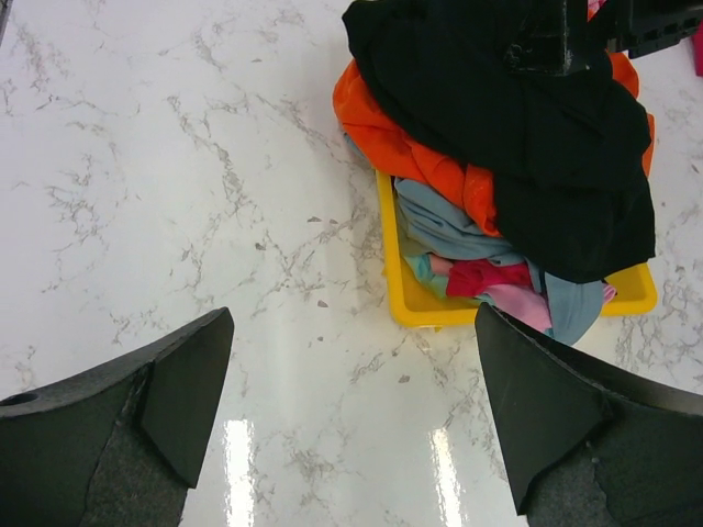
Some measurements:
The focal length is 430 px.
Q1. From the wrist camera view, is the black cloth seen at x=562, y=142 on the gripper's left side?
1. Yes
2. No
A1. 2.

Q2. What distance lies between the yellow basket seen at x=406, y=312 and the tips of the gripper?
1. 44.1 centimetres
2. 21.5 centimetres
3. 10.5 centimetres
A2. 2.

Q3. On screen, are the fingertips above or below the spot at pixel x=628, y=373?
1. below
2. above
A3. 2.

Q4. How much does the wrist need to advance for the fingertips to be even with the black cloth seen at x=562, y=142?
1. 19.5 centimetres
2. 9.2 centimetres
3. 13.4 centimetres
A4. 1.

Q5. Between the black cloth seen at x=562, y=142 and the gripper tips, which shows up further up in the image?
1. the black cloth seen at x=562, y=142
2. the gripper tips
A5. 1.

